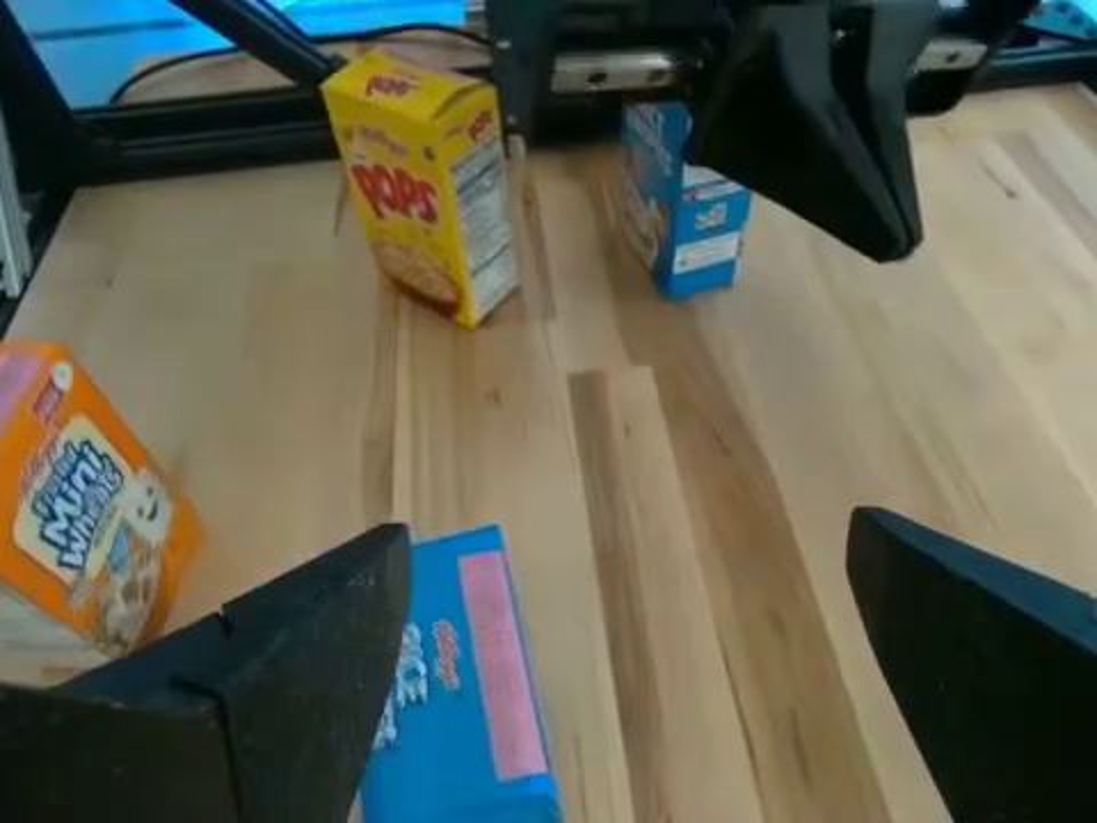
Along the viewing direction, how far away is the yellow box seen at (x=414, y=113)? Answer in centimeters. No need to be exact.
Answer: Maybe 32cm.
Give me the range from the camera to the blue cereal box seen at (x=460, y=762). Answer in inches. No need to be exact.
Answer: It's about 6in away.
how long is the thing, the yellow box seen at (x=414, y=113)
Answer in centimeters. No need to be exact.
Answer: Probably 13cm.
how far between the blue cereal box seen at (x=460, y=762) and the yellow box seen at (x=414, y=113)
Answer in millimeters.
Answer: Around 263mm, point to point.
